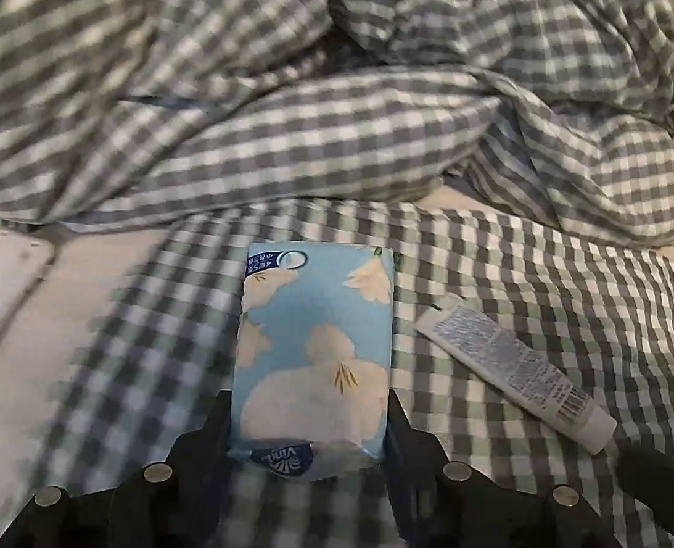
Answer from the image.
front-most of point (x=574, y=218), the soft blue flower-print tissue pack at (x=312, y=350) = The soft blue flower-print tissue pack at (x=312, y=350)
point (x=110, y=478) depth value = 4.3 in
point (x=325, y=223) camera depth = 8.6 in
